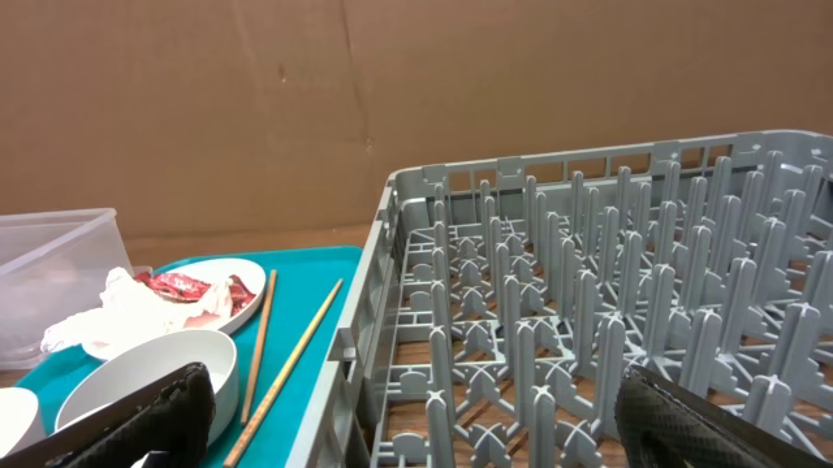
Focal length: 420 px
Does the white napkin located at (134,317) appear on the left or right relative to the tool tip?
Left
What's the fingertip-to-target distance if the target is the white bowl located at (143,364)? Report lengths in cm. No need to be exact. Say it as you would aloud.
Thirty-five centimetres
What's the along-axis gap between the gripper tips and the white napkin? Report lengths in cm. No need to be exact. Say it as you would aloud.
Twenty-nine centimetres
